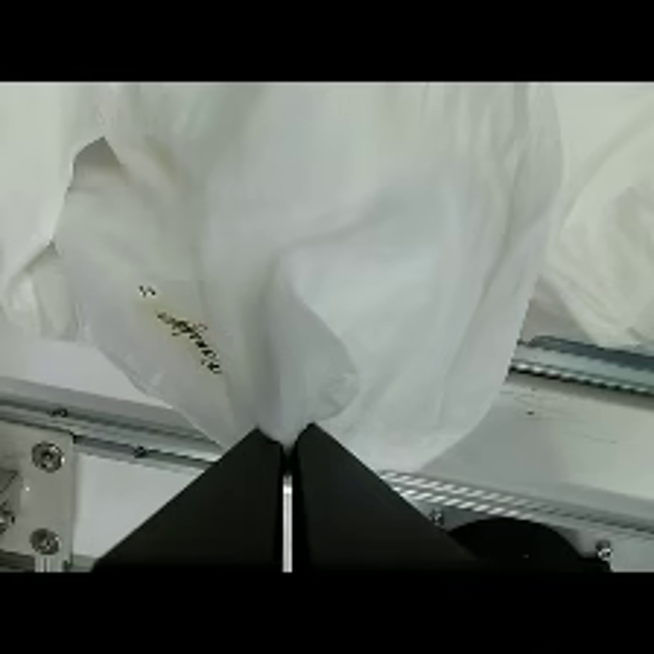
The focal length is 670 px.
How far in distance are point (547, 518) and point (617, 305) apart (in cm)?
17.0

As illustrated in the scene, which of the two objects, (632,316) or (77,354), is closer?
(632,316)

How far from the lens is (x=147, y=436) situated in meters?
0.42

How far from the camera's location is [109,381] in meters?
0.41

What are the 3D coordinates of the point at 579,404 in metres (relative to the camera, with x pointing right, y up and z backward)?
(0.167, -0.024, -0.380)

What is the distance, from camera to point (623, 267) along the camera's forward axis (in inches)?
11.06

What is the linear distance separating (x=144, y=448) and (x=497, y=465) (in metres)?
0.22

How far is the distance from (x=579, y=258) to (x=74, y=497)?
339mm

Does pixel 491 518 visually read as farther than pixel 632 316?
Yes

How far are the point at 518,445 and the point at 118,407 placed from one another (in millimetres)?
243

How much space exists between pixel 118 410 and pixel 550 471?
0.27 meters

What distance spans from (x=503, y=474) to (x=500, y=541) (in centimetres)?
4.1

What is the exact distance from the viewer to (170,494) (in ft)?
1.43

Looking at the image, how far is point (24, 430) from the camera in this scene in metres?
0.43

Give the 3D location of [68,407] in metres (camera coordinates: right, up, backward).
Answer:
(-0.135, -0.028, -0.421)

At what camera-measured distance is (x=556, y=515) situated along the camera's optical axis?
40.7 centimetres

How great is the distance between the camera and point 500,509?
0.41 metres

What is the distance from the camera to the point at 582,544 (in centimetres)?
41.1

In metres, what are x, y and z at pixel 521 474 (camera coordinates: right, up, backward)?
(0.142, -0.067, -0.402)

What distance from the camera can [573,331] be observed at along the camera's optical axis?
1.001ft
